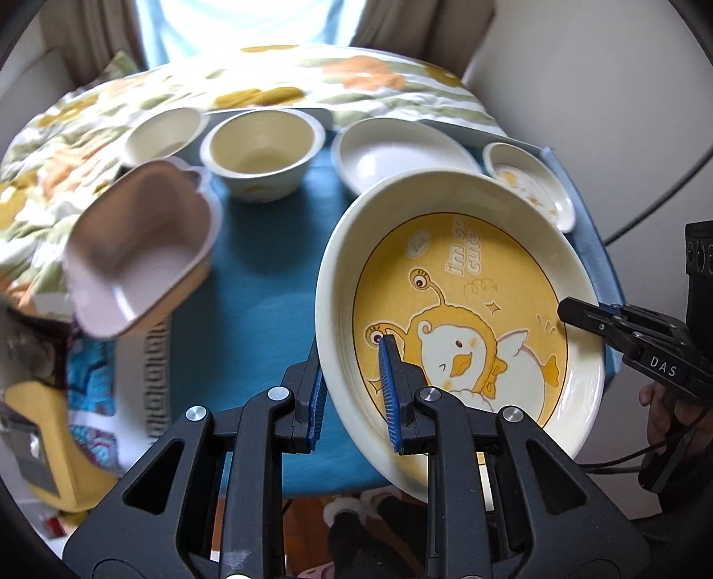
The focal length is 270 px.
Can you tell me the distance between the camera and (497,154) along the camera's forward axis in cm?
36.1

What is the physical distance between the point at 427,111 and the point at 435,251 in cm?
77.4

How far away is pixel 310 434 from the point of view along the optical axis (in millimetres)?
68

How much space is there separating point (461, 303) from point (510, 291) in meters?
0.042

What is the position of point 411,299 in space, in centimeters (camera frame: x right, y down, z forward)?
(2.8, 1.3, 14.4)

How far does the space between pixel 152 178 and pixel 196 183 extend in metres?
0.067

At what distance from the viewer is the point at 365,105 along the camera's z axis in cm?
66.9

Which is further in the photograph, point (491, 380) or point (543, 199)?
point (543, 199)

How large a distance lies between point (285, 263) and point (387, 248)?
120mm

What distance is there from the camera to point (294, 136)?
10.36 inches

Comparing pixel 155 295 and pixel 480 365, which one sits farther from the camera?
pixel 155 295

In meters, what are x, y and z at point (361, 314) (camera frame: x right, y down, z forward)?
(0.002, 0.020, 0.133)

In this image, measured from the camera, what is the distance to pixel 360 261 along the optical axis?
0.138 meters

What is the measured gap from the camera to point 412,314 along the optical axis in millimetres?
141

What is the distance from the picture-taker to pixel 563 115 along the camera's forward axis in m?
0.572

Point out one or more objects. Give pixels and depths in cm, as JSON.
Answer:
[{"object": "floral quilt", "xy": [268, 85], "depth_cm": 65.8}, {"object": "small duck plate", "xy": [530, 185], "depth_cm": 36.0}, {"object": "pink square bowl", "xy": [138, 250], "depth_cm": 21.1}, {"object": "cream bowl", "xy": [263, 154], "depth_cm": 27.6}, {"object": "plain white plate", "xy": [401, 156], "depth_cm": 32.7}]

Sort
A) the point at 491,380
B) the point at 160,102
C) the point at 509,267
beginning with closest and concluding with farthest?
1. the point at 491,380
2. the point at 509,267
3. the point at 160,102

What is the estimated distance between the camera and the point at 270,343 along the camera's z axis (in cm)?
20.3
